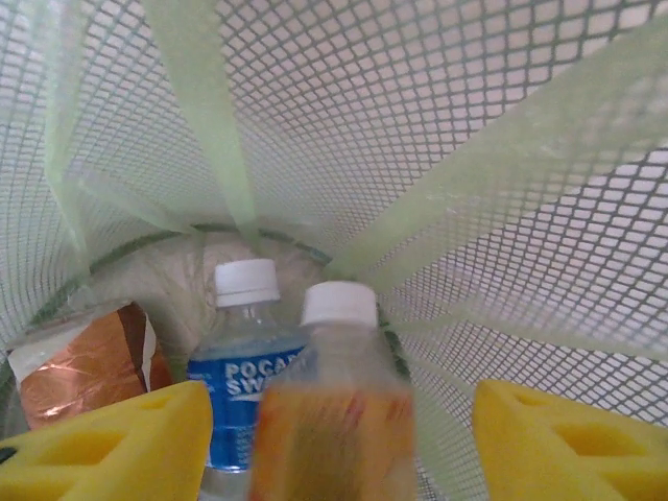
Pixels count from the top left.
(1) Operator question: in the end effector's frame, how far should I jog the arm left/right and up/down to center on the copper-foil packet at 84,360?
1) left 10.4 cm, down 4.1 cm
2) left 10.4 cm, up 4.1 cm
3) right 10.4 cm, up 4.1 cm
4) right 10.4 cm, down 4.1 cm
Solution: 1
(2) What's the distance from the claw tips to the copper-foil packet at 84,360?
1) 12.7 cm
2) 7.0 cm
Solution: 1
